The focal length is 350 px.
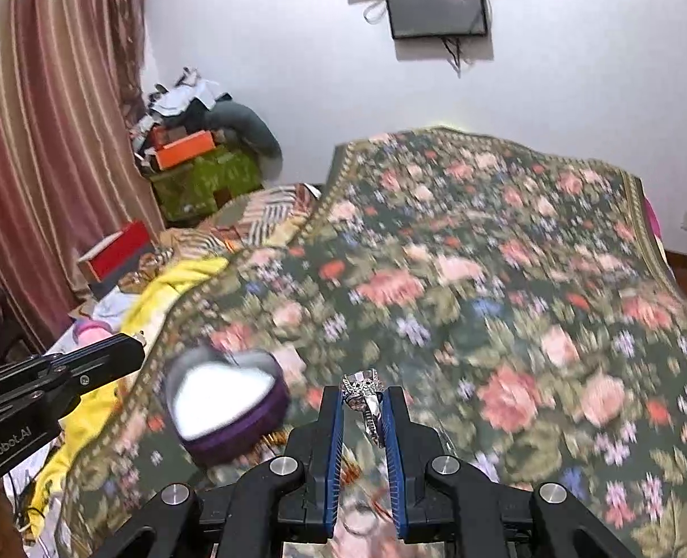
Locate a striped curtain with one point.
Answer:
(17,137)

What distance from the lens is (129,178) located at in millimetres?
1574

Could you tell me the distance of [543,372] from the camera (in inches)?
9.07

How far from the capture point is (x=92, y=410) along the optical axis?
0.40 metres

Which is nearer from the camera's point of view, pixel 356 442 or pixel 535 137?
pixel 356 442

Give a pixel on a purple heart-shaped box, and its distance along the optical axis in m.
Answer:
(224,406), 0.241 m

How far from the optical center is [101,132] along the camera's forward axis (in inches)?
55.84

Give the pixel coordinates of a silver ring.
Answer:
[365, 395]

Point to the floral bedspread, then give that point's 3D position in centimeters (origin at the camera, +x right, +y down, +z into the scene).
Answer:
(538, 335), at (16.2, 4.4, 25.6)

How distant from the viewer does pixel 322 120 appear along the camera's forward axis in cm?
162.3

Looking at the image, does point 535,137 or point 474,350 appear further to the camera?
point 535,137

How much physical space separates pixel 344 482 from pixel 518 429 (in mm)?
124

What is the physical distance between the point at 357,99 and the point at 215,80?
2.821ft

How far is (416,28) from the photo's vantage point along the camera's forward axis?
1.14 metres

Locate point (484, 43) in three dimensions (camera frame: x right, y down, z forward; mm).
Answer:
(560, -990, 1122)

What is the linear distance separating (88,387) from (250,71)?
1.89 metres

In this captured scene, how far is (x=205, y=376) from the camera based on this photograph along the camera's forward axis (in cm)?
27.2

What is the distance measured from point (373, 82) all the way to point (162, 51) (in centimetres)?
141.0

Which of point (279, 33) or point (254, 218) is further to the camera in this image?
point (279, 33)

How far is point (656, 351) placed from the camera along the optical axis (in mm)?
184

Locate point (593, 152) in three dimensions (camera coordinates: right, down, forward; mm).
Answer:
(1067, -582, 1162)
